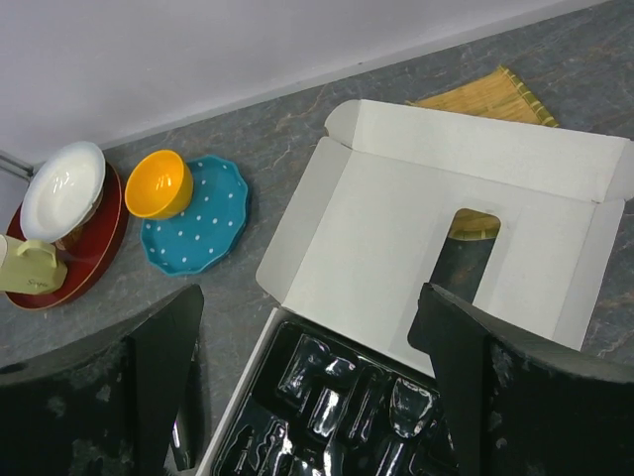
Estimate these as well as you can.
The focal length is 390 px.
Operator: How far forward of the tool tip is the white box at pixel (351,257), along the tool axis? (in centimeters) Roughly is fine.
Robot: 18 cm
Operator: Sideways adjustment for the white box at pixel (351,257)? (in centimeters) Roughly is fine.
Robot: 4 cm to the right
